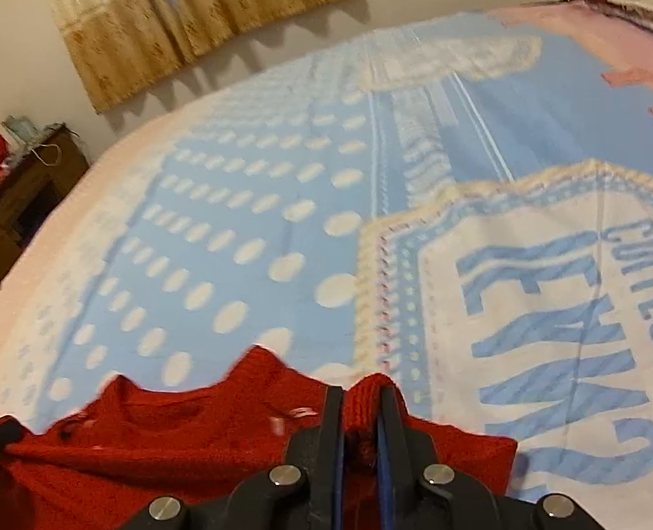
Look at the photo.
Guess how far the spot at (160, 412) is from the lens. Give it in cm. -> 24.1 centimeters
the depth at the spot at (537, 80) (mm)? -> 419 millimeters
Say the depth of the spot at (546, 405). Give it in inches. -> 6.5 inches
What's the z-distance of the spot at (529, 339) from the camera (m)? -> 0.194 meters
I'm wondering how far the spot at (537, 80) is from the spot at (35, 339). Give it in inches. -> 30.4 inches
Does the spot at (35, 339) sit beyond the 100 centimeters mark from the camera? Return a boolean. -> False
